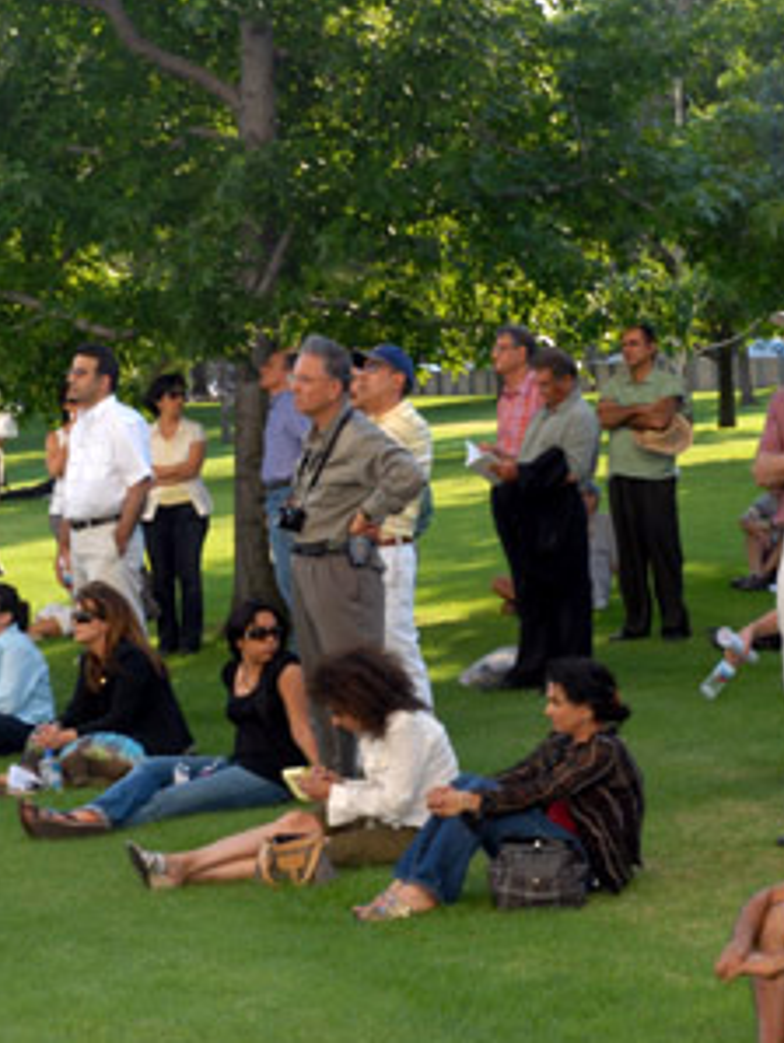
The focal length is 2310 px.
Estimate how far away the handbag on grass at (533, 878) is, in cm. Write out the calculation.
Edges: (487, 877), (590, 877)
Real size ≈ 38.7 cm
Size in pixels = 590 - 487 = 103 px
Distance = focal length * real size / size in pixels = 2310 * 38.7 / 103 = 867.9 cm
